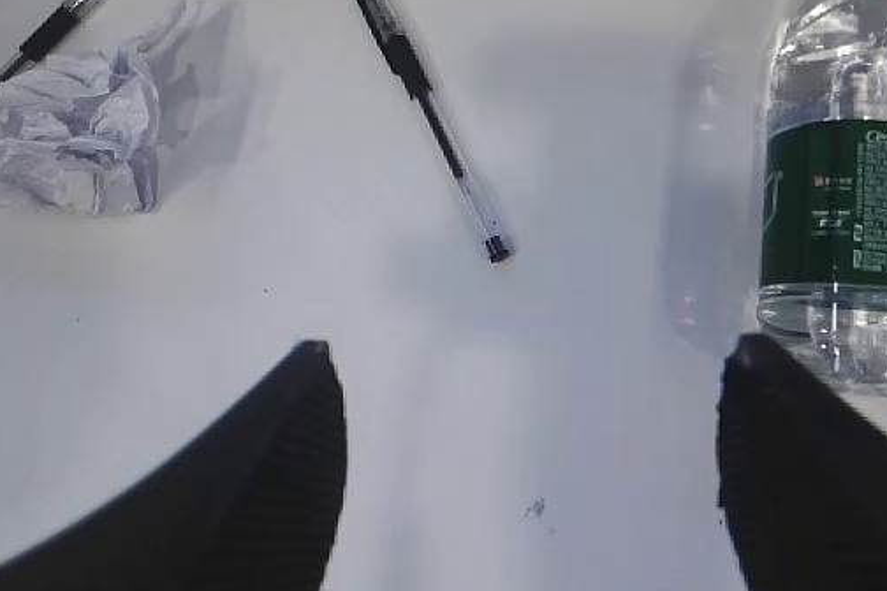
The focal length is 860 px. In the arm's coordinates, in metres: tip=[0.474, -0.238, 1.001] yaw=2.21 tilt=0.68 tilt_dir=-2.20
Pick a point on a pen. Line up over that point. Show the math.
Pen: at (398, 51)
Spot straight below the gripper: (648, 369)
Gap right in the picture ≈ -0.105 m
Gap up in the picture ≈ 0.140 m
Picture right, in the arm's axes = (cos(yaw), sin(yaw)) = (cos(2.21), sin(2.21)) = (-0.597, 0.803)
Picture up, in the arm's axes = (-sin(yaw), cos(yaw)) = (-0.803, -0.597)
Move = gap right × picture right + gap up × picture up = -0.105 × (-0.597, 0.803) + 0.140 × (-0.803, -0.597) = (-0.050, -0.168) m
Goal = tip + move = (0.474, -0.238) + (-0.050, -0.168) = (0.424, -0.406) m
Distance to move = √((-0.050)² + (-0.168)²) = 0.175 m
Lined up before moving (within 0.02 m)? 0.175 ≥ 0.02, so no
